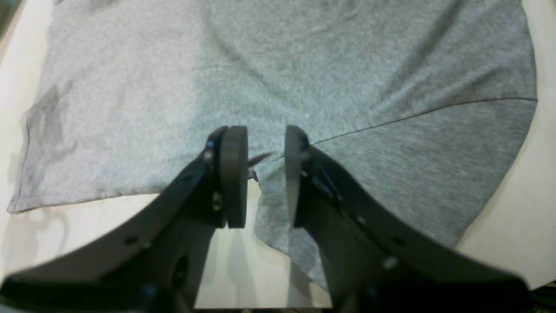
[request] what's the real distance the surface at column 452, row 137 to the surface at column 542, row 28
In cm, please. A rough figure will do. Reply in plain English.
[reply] That's roughly 13 centimetres.
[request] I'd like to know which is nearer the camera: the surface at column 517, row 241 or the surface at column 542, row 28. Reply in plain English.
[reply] That would be the surface at column 517, row 241.
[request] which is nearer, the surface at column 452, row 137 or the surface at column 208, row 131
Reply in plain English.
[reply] Going with the surface at column 452, row 137.
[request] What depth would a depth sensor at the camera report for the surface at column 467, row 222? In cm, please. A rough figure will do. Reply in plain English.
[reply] Its depth is about 18 centimetres.
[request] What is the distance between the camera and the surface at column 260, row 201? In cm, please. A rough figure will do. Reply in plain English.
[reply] Estimated at 21 centimetres.
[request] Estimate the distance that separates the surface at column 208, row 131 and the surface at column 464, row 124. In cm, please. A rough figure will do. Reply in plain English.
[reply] Roughly 24 centimetres.
